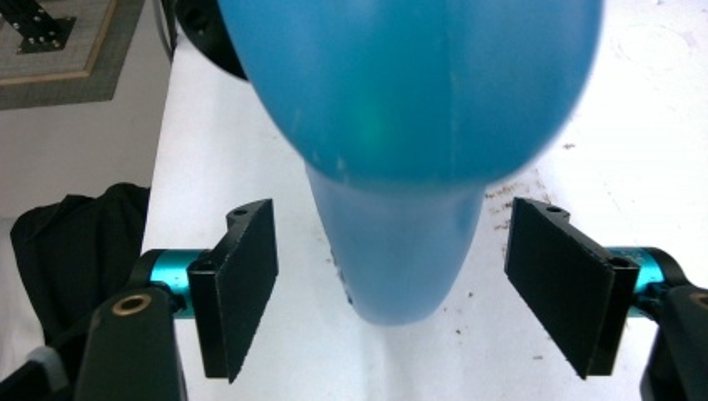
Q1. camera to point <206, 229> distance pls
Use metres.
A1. 0.239

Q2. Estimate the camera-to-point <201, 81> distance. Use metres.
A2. 0.305

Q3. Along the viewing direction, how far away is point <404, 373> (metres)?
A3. 0.190

